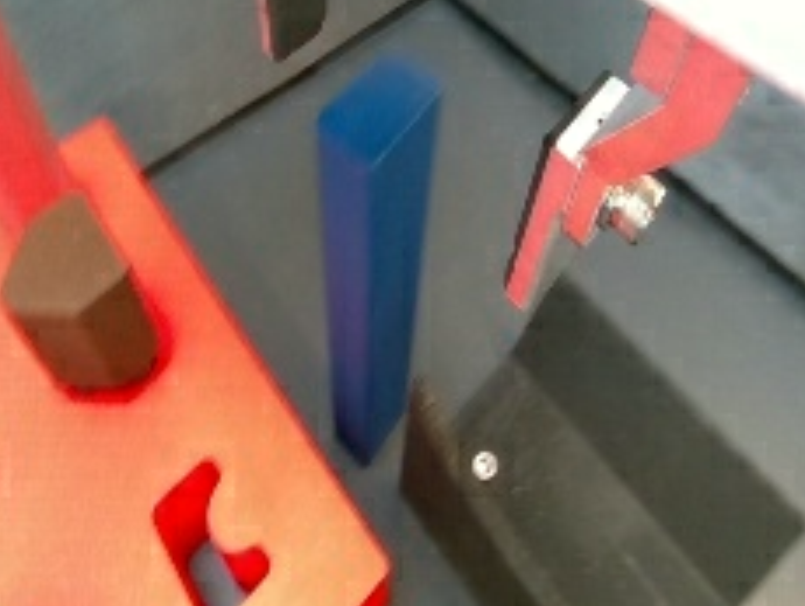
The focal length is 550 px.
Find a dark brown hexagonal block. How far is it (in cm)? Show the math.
Location: (68, 288)
Endpoints: (25, 337), (128, 271)
Size in the image = √((128 − 25)² + (337 − 271)²) = 122 px
Physical size ≈ 3.9 cm
Depth = focal length × physical size ÷ size in the image = 550 × 3.9 ÷ 122 = 17.6 cm
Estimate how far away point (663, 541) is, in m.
0.234
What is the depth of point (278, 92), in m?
0.382
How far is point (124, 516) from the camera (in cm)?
19.6
